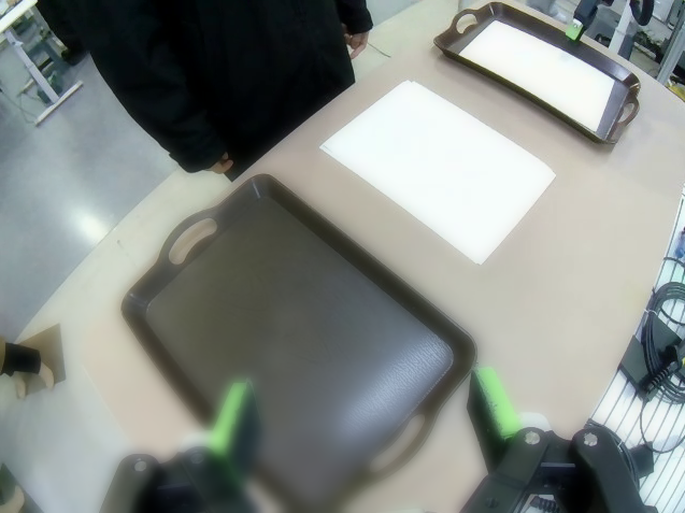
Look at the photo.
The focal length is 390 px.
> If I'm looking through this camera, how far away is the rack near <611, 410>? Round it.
Approximately 0.51 m.
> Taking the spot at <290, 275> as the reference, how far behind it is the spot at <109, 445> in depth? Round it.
That's about 0.73 m.
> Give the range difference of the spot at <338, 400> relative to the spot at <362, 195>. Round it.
That's about -0.12 m.
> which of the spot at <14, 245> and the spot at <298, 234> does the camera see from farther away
the spot at <14, 245>
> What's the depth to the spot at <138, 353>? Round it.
Close to 0.47 m.
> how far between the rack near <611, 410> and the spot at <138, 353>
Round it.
Around 0.74 m, point to point.
